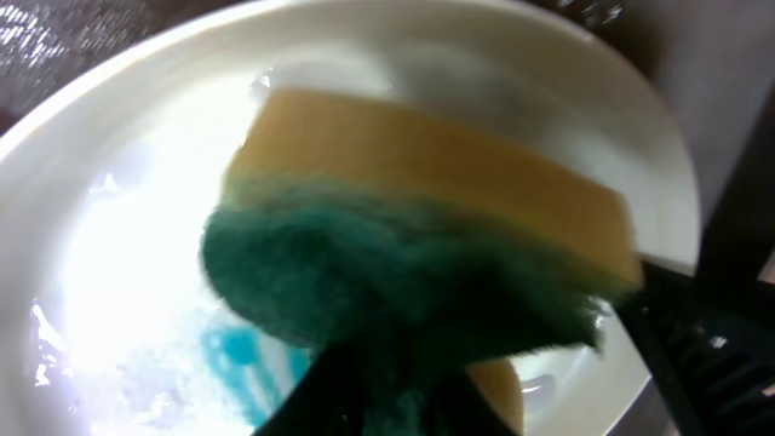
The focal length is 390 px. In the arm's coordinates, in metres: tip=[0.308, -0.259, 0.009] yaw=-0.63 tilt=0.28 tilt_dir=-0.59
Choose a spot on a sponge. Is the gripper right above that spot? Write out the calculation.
Sponge: at (407, 242)
Going straight down, the gripper lands at: (384, 358)
Offset right in the image: about 0.000 m
Offset up in the image: about 0.039 m
Image right, in the arm's axes = (cos(yaw), sin(yaw)) = (cos(-0.63), sin(-0.63)) = (0.808, -0.589)
Image up, in the arm's axes = (-sin(yaw), cos(yaw)) = (0.589, 0.808)
Move = offset right * image right + offset up * image up = 0.000 * (0.808, -0.589) + 0.039 * (0.589, 0.808) = (0.023, 0.032) m
New position = tip + move = (0.308, -0.259) + (0.023, 0.032) = (0.331, -0.227) m
Distance to move = sqrt(0.023^2 + 0.032^2) = 0.039 m
Lined up (within 0.02 m)? 0.039 >= 0.02, so no
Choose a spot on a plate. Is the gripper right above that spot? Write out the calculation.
Plate: at (133, 361)
Going straight down, the gripper lands at: (384, 358)
Offset right in the image: about -0.059 m
Offset up in the image: about -0.002 m
Image right, in the arm's axes = (cos(yaw), sin(yaw)) = (cos(-0.63), sin(-0.63)) = (0.808, -0.589)
Image up, in the arm's axes = (-sin(yaw), cos(yaw)) = (0.589, 0.808)
Move = offset right * image right + offset up * image up = -0.059 * (0.808, -0.589) + (-0.002) * (0.589, 0.808) = (-0.049, 0.033) m
New position = tip + move = (0.308, -0.259) + (-0.049, 0.033) = (0.259, -0.226) m
Distance to move = sqrt((-0.049)^2 + 0.033^2) = 0.059 m
Lined up (within 0.02 m)? 0.059 >= 0.02, so no
